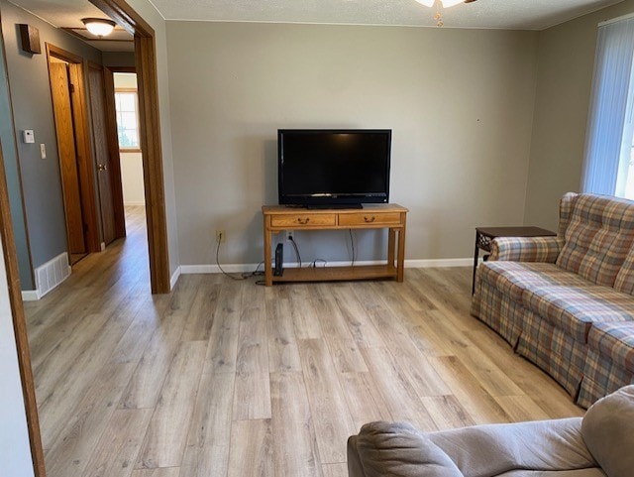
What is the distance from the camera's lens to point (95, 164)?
5270mm

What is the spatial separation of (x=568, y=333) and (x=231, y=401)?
5.86ft

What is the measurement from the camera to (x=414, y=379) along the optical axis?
101 inches

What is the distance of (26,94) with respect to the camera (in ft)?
12.4

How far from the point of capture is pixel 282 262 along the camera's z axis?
430cm

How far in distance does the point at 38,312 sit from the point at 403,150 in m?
3.43

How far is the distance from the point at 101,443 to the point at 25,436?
65 centimetres

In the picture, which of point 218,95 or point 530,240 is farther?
point 218,95

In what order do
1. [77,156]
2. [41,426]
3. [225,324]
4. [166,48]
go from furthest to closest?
[77,156] → [166,48] → [225,324] → [41,426]

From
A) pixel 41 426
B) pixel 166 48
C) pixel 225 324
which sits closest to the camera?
pixel 41 426

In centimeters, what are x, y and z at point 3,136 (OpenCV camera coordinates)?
(-235, -76, 342)

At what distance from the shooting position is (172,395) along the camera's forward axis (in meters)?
2.39

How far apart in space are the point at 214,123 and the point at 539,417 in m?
3.43

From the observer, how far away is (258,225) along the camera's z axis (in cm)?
445

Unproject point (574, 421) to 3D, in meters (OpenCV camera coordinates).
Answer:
(0.82, 0.59, 1.46)

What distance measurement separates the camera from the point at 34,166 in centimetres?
388

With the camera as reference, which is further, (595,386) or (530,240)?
(530,240)

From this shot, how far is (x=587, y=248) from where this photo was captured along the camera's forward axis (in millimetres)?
3029

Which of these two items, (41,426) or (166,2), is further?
(166,2)

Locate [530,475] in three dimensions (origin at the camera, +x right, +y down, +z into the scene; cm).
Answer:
(58, 65, 125)

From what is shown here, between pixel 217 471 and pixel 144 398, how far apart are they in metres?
0.72

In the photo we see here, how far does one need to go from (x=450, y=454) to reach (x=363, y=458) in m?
0.35

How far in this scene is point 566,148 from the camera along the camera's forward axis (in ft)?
13.2
